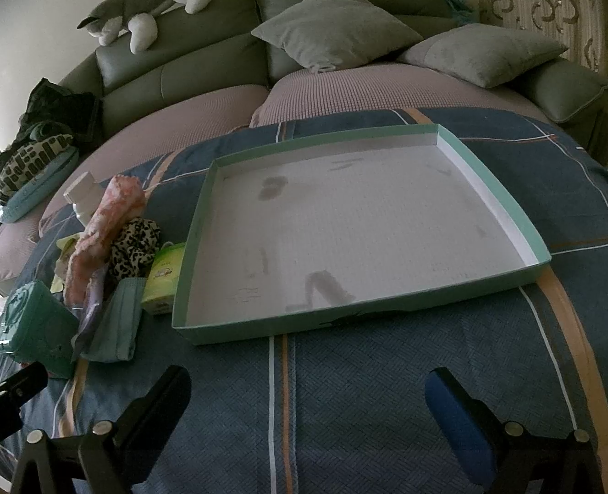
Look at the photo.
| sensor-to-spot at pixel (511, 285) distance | 0.16 meters. |
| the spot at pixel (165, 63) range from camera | 0.85 meters. |
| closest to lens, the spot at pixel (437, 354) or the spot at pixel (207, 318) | The spot at pixel (437, 354). |
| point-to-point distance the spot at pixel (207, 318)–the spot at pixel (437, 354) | 0.17 meters. |
